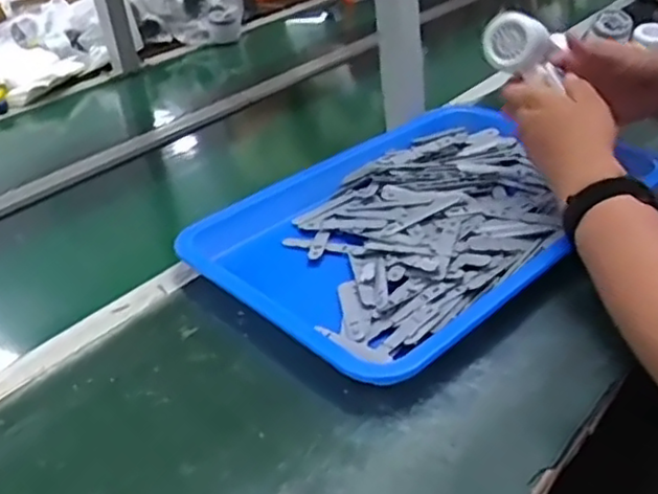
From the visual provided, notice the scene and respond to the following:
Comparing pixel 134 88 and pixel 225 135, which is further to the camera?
pixel 225 135

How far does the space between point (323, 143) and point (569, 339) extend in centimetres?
158.2

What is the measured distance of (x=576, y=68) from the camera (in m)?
0.757

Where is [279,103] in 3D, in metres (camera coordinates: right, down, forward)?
(-0.140, -0.410, 2.041)

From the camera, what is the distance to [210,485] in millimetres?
527

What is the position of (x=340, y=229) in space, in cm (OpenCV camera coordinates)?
(1.2, -1.9, 77.4)

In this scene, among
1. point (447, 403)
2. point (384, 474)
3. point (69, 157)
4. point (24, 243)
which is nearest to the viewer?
point (384, 474)

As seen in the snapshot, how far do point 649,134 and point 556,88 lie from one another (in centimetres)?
17.0

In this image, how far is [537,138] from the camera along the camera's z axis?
715 mm

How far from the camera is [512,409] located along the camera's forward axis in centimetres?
56.0

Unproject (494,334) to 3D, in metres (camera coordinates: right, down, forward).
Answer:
(0.145, 0.076, 0.627)

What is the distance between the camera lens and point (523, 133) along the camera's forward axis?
2.373 feet

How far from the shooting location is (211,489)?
1.722 feet

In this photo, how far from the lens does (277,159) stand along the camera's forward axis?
7.263 feet

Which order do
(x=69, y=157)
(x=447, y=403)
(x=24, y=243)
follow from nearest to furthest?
(x=447, y=403) → (x=69, y=157) → (x=24, y=243)

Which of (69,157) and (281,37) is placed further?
(281,37)

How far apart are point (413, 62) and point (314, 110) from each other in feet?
3.556

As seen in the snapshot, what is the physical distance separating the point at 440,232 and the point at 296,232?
0.164 meters

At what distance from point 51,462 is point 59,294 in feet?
5.092

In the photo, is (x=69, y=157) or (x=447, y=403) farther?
(x=69, y=157)

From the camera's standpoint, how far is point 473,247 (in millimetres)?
691

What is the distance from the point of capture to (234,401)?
0.592 metres

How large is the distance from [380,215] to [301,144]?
1.403m
